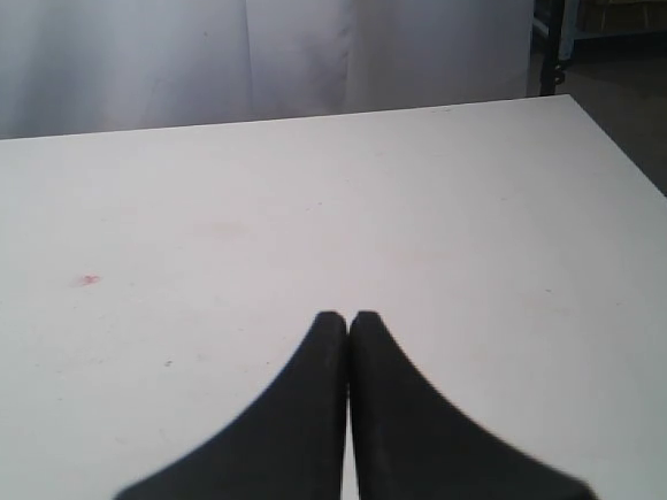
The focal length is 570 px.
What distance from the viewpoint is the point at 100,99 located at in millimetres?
788

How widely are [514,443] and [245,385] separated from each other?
6.16 inches

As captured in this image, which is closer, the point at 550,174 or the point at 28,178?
the point at 550,174

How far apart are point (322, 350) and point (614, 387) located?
0.286 metres

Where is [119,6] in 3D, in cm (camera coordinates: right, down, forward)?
(-27.5, -31.3, 72.4)

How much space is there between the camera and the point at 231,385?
1.147 feet

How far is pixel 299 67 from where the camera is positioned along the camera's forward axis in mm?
760

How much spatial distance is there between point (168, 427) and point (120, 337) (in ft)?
0.296

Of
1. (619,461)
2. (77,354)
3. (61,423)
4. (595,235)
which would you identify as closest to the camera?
(619,461)

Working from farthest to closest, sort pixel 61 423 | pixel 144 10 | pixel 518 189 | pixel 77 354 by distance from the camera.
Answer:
pixel 144 10
pixel 518 189
pixel 77 354
pixel 61 423

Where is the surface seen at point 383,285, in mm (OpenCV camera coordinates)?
(36, 26, 412)

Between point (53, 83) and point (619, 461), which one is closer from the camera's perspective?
point (619, 461)

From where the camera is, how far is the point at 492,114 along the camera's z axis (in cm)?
63.1

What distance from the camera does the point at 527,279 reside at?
0.405 m

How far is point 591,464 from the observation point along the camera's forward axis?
290mm

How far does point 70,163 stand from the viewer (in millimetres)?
611

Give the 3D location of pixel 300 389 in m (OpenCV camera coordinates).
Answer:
(-0.005, 0.021, 0.085)

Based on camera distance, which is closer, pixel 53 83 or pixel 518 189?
pixel 518 189

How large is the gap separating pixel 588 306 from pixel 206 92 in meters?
0.579

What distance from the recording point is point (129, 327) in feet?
1.309

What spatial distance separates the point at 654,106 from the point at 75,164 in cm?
233.4

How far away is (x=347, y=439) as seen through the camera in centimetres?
28.3

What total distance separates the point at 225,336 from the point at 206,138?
0.324 metres
